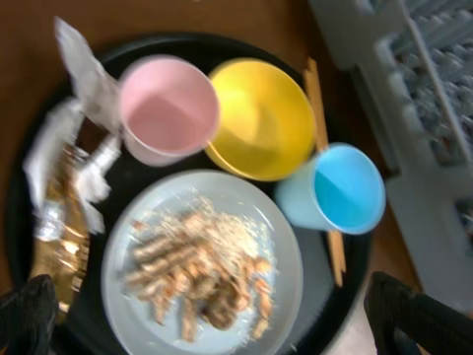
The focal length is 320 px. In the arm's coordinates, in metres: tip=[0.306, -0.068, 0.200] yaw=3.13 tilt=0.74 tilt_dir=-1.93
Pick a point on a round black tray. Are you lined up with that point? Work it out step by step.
Round black tray: at (85, 336)
Spot straight below the gripper: (144, 265)
Offset right in the picture ≈ -0.045 m
Offset up in the picture ≈ -0.058 m
Picture right, in the arm's axes = (cos(yaw), sin(yaw)) = (cos(3.13), sin(3.13)) = (-1.000, 0.012)
Picture up, in the arm's axes = (-sin(yaw), cos(yaw)) = (-0.012, -1.000)
Move = offset right × picture right + offset up × picture up = -0.045 × (-1.000, 0.012) + (-0.058) × (-0.012, -1.000) = (0.046, 0.057) m
New position = tip + move = (0.306, -0.068) + (0.046, 0.057) = (0.352, -0.011) m
Length of the move = √(0.046² + 0.057²) = 0.073 m
Lined up (within 0.02 m)? 0.073 ≥ 0.02, so no
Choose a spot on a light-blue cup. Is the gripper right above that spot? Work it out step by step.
Light-blue cup: at (329, 198)
Spot straight below the gripper: (144, 265)
Offset right in the picture ≈ 0.185 m
Offset up in the picture ≈ 0.068 m
Picture right, in the arm's axes = (cos(yaw), sin(yaw)) = (cos(3.13), sin(3.13)) = (-1.000, 0.012)
Picture up, in the arm's axes = (-sin(yaw), cos(yaw)) = (-0.012, -1.000)
Move = offset right × picture right + offset up × picture up = 0.185 × (-1.000, 0.012) + 0.068 × (-0.012, -1.000) = (-0.186, -0.066) m
New position = tip + move = (0.306, -0.068) + (-0.186, -0.066) = (0.120, -0.134) m
Length of the move = √((-0.186)² + (-0.066)²) = 0.197 m
Lined up (within 0.02 m)? 0.197 ≥ 0.02, so no
